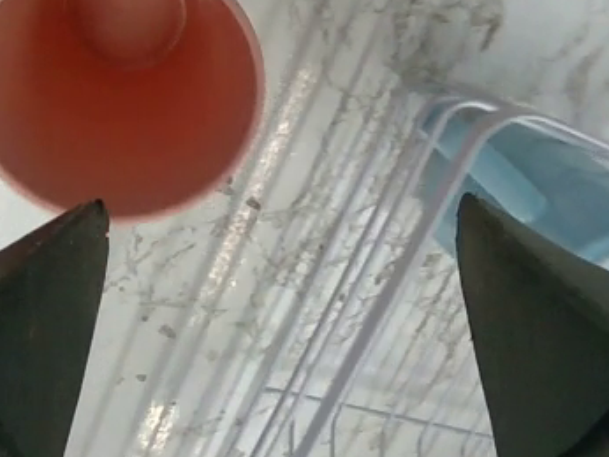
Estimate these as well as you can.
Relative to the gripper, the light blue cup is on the right.
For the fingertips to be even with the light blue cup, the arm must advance 8.7 cm.
